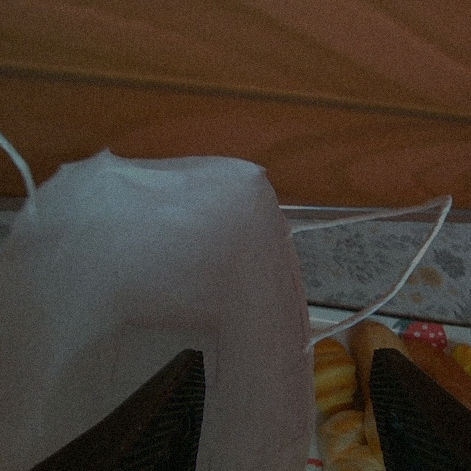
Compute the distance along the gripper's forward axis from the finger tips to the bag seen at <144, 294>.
Looks like 10.4in.
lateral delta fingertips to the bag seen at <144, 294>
5.9in left.
